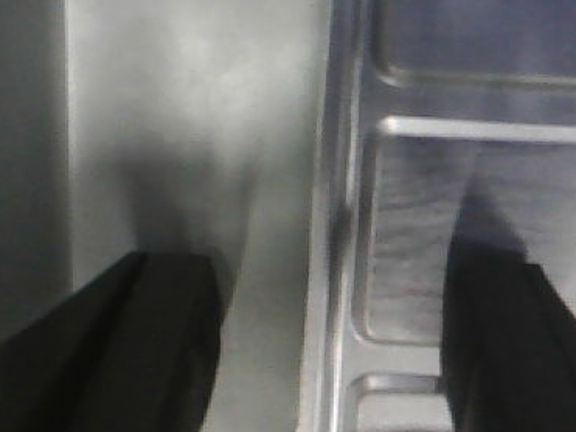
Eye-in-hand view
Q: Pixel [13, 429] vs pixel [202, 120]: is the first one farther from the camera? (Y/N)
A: N
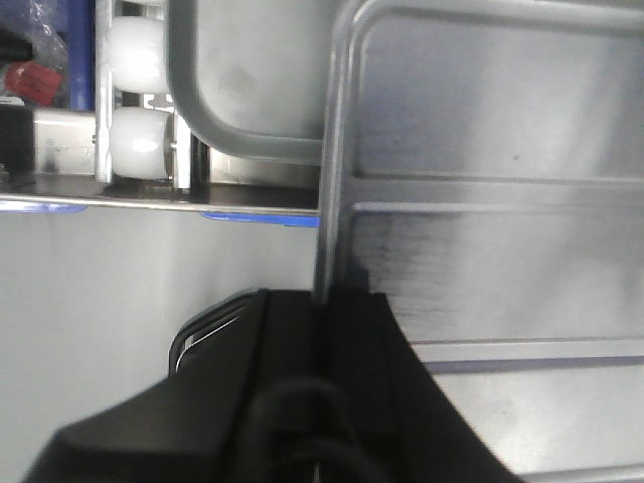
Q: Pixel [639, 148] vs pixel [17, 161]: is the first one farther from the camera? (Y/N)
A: N
